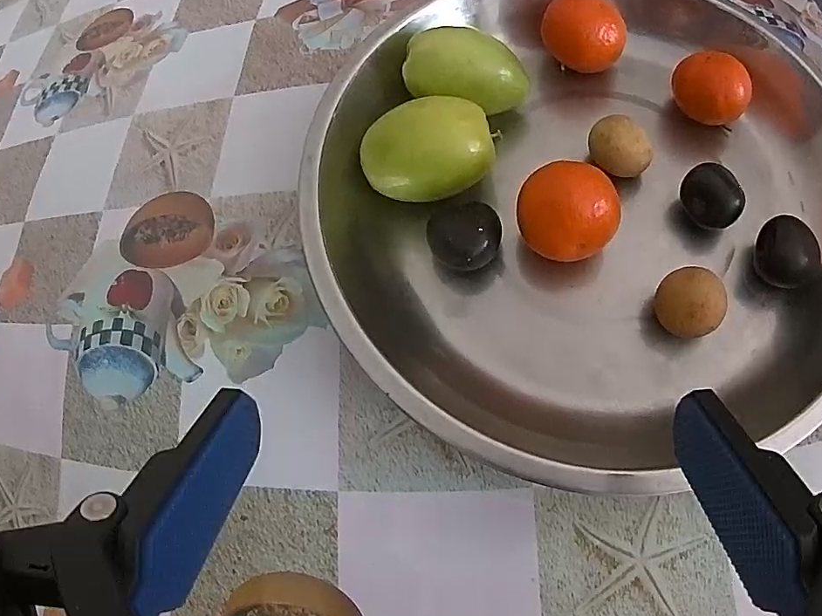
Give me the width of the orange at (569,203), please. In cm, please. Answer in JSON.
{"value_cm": 3.6}
